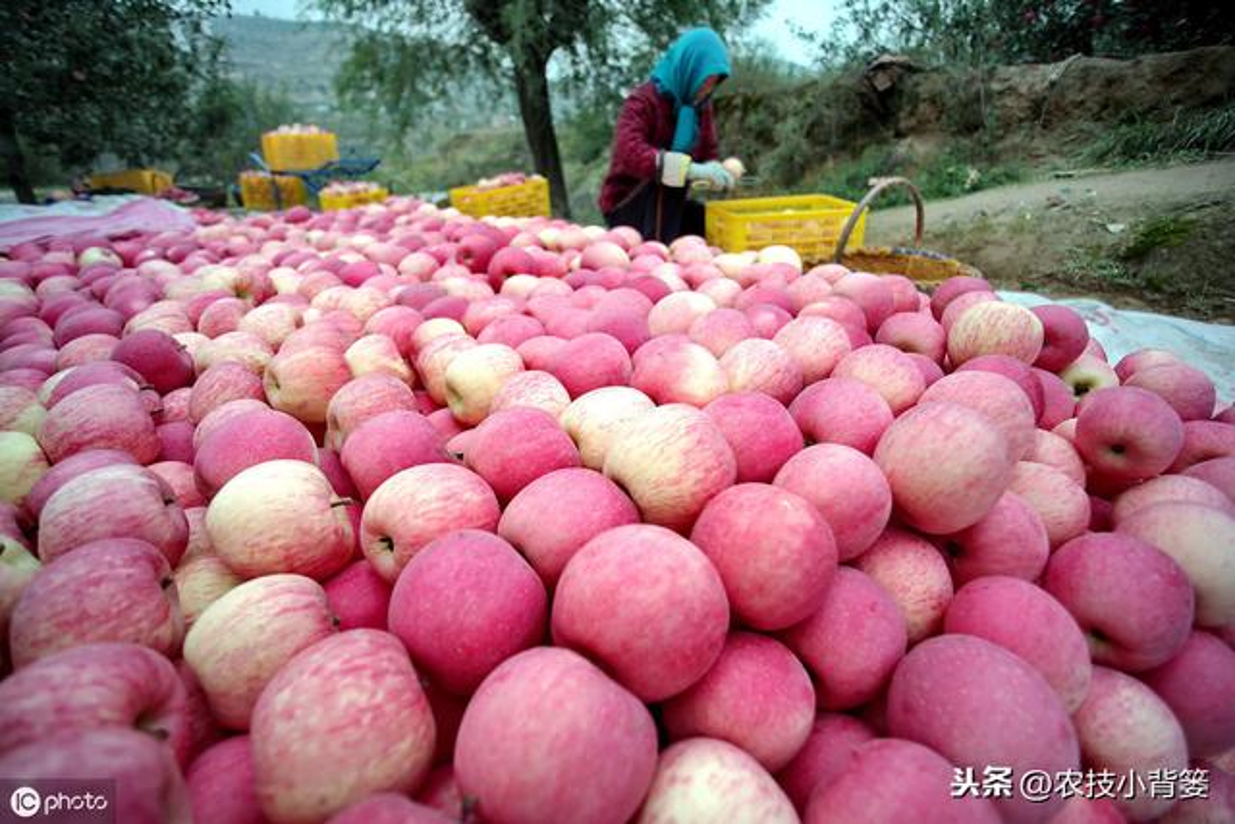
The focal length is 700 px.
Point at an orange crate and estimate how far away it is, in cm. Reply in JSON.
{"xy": [504, 199], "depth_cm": 304.3}
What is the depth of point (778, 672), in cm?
81.5
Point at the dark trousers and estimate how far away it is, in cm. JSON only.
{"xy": [658, 213], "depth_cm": 257.7}
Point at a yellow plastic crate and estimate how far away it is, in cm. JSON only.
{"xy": [784, 224], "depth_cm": 207.8}
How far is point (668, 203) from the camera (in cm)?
259.1
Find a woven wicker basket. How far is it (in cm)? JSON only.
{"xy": [900, 255], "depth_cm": 187.6}
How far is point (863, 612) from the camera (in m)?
0.85
